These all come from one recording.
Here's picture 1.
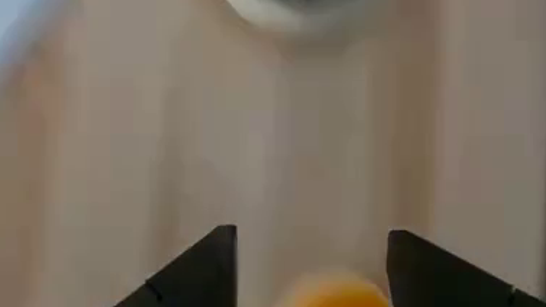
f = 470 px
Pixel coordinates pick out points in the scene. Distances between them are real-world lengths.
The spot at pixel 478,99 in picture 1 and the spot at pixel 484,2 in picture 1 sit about 5.1 centimeters from each other.
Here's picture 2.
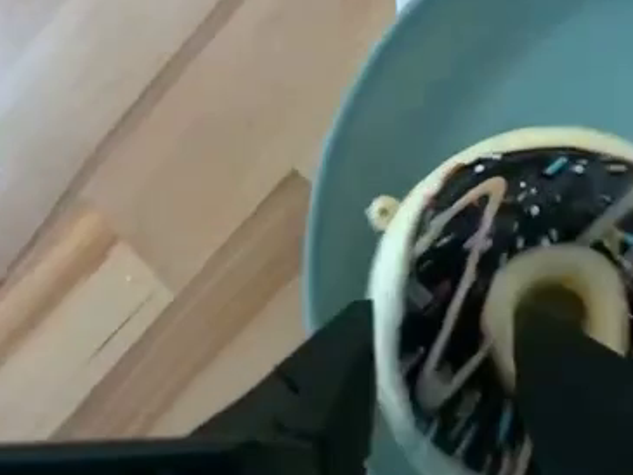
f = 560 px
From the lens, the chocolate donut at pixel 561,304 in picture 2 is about 10.3 centimeters away.
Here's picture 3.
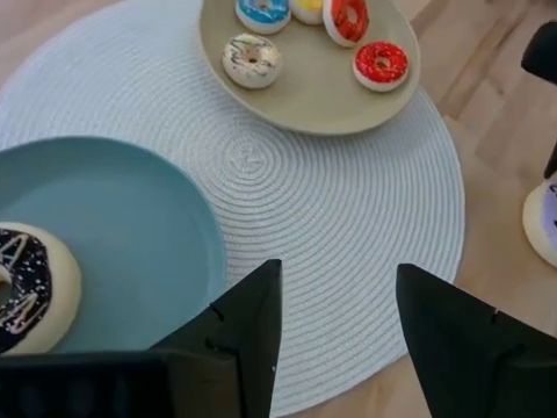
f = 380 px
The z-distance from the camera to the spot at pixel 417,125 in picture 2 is 14.1 centimeters.
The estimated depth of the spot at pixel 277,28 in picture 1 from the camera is 19.7 centimeters.
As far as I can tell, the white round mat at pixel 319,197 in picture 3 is 29.7 centimeters from the camera.
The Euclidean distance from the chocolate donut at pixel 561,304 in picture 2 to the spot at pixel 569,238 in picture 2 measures 1.3 centimeters.
